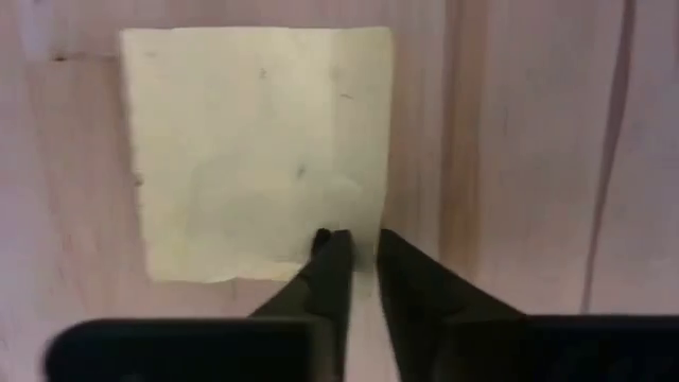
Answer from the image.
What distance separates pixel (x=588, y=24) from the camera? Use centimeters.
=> The depth is 8.2 cm.
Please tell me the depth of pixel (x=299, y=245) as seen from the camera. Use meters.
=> I'd estimate 0.108 m.
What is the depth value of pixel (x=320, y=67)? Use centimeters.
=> 9.4 cm, roughly.
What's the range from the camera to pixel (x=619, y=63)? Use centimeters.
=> Estimated at 8.3 cm.
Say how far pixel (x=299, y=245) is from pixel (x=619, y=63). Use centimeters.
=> About 9.7 cm, straight-line.
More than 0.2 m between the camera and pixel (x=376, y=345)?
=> Nope.
